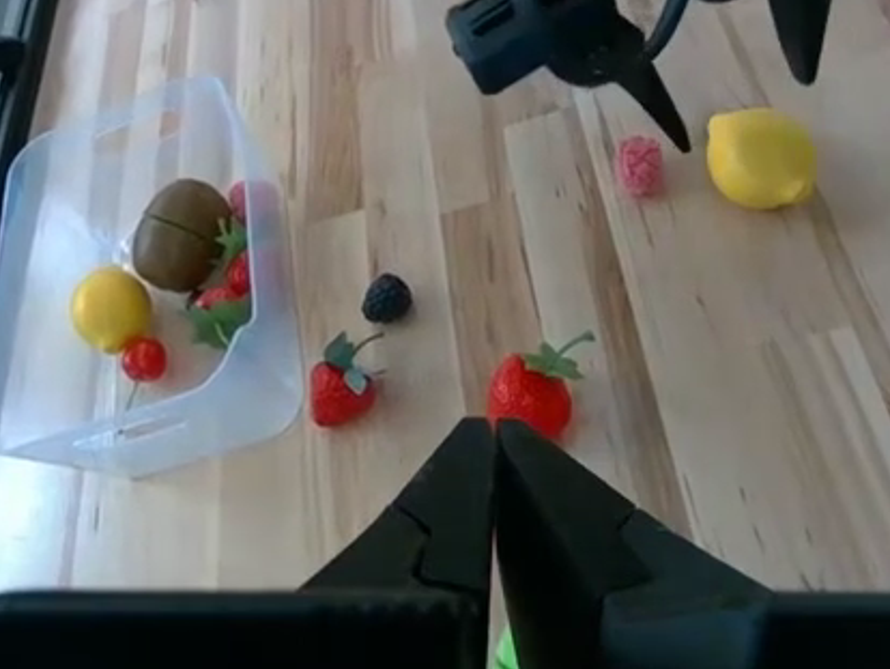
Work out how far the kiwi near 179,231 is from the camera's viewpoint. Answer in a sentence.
The range from the camera to the kiwi near 179,231 is 38.4 cm.
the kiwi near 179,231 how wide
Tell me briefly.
The kiwi near 179,231 measures 4.8 cm across.
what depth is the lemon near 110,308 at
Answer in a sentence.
The camera sees the lemon near 110,308 at a depth of 38.2 cm.
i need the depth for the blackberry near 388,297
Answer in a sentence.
As far as I can tell, the blackberry near 388,297 is 34.9 cm from the camera.
